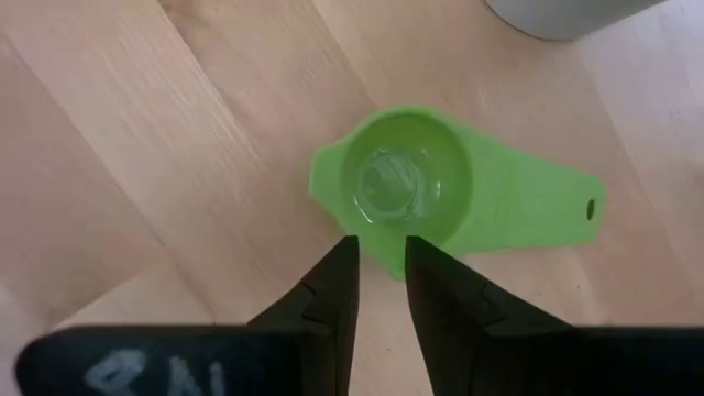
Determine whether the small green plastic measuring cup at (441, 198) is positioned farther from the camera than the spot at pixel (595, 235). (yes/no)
No.

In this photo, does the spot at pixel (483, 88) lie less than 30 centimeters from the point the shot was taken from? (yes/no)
Yes.

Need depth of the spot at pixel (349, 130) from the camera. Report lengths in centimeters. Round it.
14 centimeters from the camera.

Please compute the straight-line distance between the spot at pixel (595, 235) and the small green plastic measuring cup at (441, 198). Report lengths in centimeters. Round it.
Estimated: 8 centimeters.

